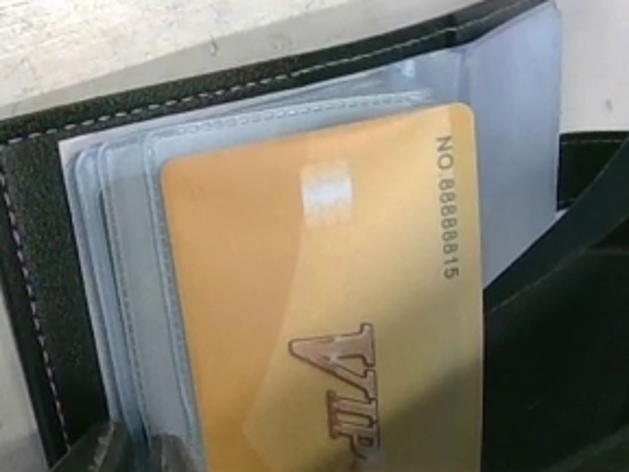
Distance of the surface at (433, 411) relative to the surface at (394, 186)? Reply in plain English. Best guess: 4.4 cm.
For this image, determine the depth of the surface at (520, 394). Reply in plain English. 17.4 cm from the camera.
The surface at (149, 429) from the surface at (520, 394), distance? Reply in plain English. It comes to 7.4 cm.
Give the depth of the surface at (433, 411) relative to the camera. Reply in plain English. 16.5 cm, roughly.
